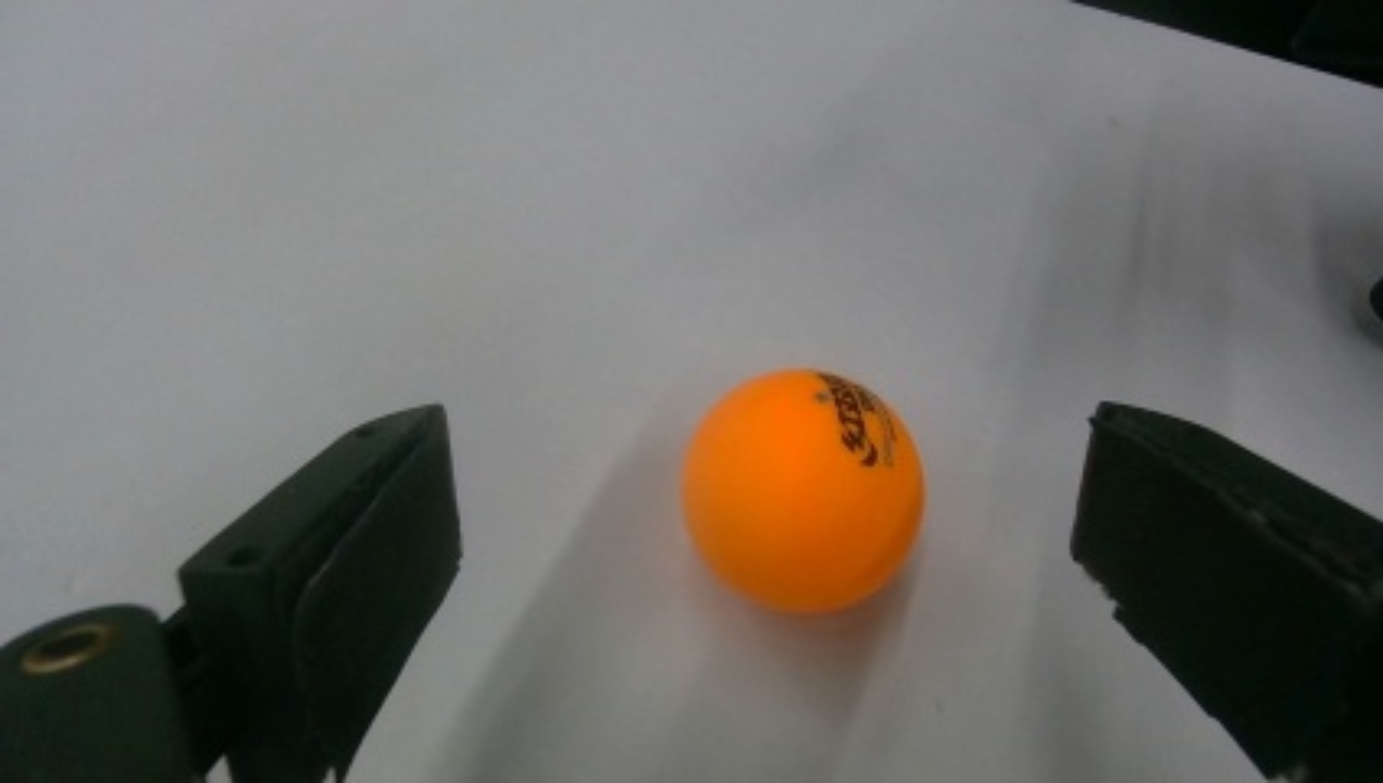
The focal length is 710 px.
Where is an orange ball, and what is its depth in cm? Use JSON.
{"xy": [804, 487], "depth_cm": 10.1}
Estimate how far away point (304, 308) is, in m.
0.164
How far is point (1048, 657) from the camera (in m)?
0.127
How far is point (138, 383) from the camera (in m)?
0.149
